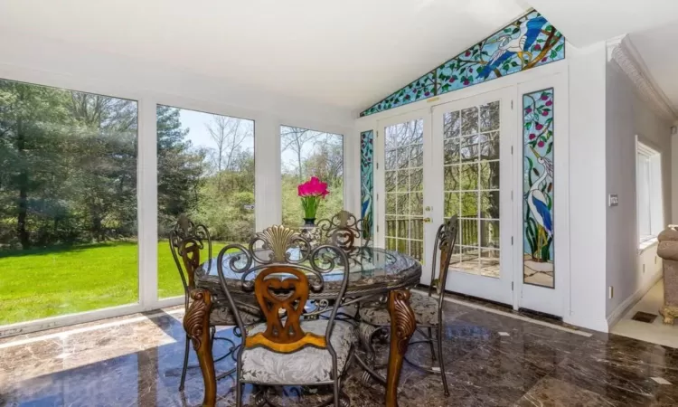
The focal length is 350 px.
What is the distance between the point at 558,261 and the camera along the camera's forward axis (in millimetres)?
3232

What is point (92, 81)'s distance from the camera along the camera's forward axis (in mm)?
3248

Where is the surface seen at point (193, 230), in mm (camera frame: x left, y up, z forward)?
(1052, -192, 2553)

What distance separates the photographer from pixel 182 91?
371 cm

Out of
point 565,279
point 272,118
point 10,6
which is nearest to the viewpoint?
point 10,6

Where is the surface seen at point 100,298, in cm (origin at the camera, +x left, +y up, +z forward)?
(227, -90, 338)

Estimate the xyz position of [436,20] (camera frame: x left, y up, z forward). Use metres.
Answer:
(-0.89, 1.68, 3.25)

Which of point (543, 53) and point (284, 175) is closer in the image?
point (543, 53)

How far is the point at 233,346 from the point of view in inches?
103

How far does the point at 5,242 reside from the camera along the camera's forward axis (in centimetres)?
295

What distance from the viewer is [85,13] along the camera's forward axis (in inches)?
107

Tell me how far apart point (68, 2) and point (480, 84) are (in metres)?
3.68

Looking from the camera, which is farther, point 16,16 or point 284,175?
point 284,175

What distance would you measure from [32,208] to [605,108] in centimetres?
489

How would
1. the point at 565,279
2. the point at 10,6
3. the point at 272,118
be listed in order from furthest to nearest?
the point at 272,118 > the point at 565,279 > the point at 10,6

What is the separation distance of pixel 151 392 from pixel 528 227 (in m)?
3.35

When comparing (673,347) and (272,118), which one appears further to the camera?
(272,118)

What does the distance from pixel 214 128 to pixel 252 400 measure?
2.97 m

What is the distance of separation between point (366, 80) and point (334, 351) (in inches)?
138

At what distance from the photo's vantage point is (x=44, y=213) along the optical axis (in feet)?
10.2

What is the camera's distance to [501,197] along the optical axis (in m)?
3.62

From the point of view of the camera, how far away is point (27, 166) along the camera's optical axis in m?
3.02

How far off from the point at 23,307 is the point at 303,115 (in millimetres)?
3463
